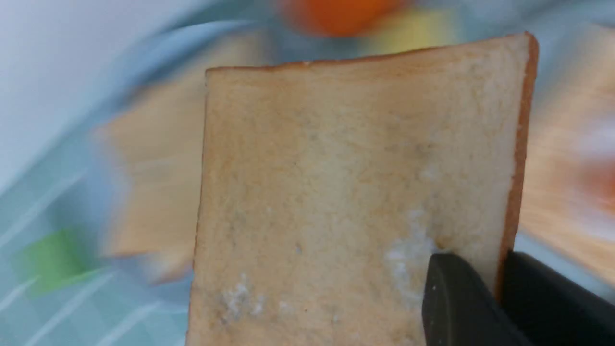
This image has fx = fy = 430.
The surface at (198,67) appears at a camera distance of 30.1 cm.
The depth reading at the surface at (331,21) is 28.1 cm.
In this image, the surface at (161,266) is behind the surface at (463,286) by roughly 20.8 cm.
